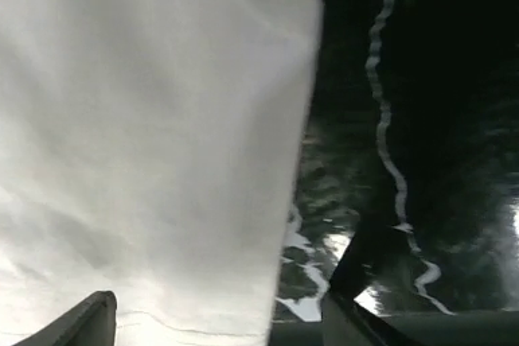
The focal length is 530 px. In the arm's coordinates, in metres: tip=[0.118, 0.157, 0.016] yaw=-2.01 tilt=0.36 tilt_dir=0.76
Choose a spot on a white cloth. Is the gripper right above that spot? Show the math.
White cloth: at (67, 89)
Where the gripper would land: (230, 278)
Error right in the image ~ -0.041 m
Error up in the image ~ 0.056 m
Image right, in the arm's axes = (cos(yaw), sin(yaw)) = (cos(-2.01), sin(-2.01)) = (-0.425, -0.905)
Image up, in the arm's axes = (-sin(yaw), cos(yaw)) = (0.905, -0.425)
Move = error right * image right + error up * image up = -0.041 * (-0.425, -0.905) + 0.056 * (0.905, -0.425) = (0.068, 0.013) m
Target = tip + move = (0.118, 0.157) + (0.068, 0.013) = (0.186, 0.170) m
Length of the move = sqrt(0.068**2 + 0.013**2) = 0.069 m
Lined up (within 0.02 m)? 0.069 >= 0.02, so no
